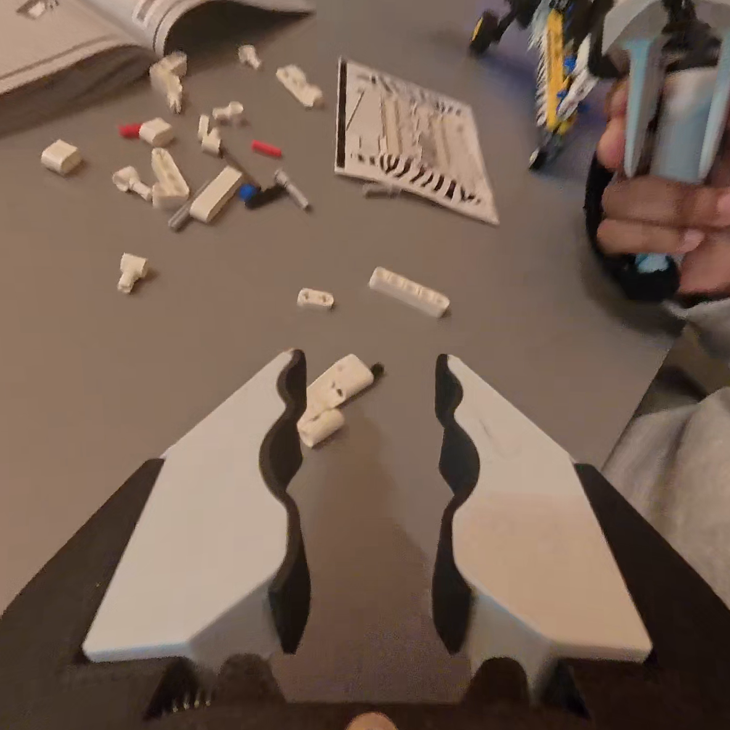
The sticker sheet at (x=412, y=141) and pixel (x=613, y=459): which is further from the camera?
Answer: sticker sheet at (x=412, y=141)
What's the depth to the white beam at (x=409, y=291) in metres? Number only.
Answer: 0.240
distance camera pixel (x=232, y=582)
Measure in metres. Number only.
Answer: 0.069
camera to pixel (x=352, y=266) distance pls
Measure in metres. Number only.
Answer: 0.249
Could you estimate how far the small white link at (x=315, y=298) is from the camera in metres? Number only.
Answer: 0.223
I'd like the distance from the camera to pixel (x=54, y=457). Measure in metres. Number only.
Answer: 0.153
